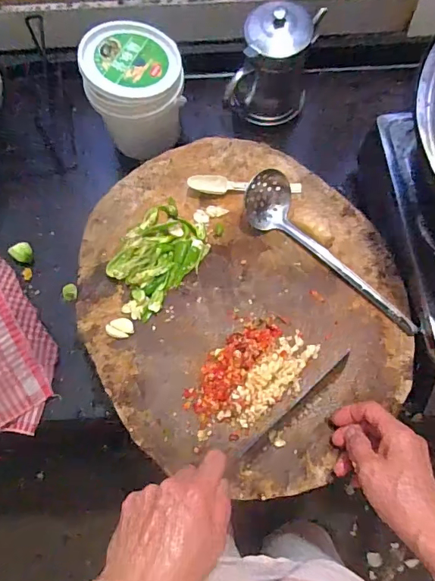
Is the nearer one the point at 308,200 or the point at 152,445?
the point at 152,445

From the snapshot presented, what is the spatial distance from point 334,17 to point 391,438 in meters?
0.822

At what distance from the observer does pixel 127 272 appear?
1.721 feet

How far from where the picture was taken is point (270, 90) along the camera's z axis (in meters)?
0.631

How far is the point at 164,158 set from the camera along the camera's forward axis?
1.925 ft

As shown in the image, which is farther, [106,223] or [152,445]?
[106,223]

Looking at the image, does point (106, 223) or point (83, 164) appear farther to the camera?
point (83, 164)

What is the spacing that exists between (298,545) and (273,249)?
0.476 metres

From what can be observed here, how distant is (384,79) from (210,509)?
63.6cm

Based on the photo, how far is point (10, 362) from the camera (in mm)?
558

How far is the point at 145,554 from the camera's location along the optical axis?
0.334 meters

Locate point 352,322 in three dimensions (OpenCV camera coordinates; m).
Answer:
(0.155, 0.037, 0.516)

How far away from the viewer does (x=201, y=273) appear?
1.739ft

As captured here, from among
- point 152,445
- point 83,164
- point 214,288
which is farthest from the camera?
point 83,164

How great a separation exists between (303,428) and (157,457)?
0.514ft

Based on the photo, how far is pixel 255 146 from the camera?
1.929ft

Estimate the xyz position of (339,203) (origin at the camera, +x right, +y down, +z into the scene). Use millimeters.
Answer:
(151, -108, 560)

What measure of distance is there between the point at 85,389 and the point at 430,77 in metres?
0.515

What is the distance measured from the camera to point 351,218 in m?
0.552

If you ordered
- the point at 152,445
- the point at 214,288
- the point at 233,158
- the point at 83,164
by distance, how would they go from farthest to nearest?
the point at 83,164 → the point at 233,158 → the point at 214,288 → the point at 152,445

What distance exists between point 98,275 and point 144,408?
0.544 ft

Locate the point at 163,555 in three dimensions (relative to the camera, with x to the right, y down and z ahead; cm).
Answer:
(-4.0, 19.5, 33.2)

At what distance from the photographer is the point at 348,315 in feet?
1.701
